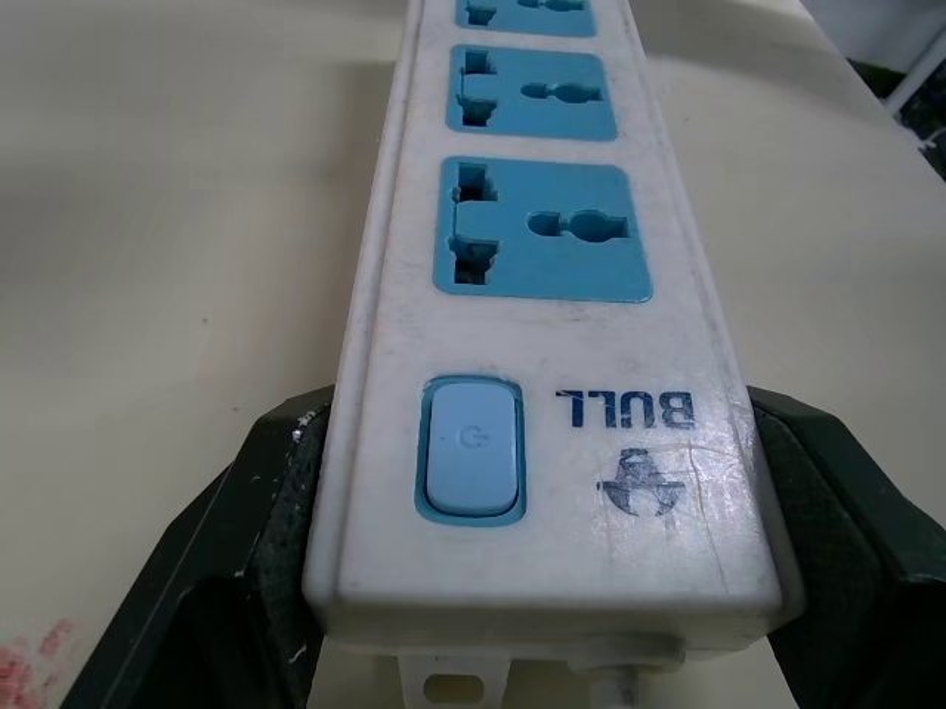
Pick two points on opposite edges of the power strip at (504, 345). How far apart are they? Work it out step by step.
Real size ≈ 5.8 cm
Opposite edges: (337, 393), (711, 286)
Size in the image = √((711 − 337)² + (393 − 286)²) = 389 px
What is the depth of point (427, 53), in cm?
12.7
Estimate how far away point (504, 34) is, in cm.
13.4
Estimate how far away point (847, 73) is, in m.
0.25
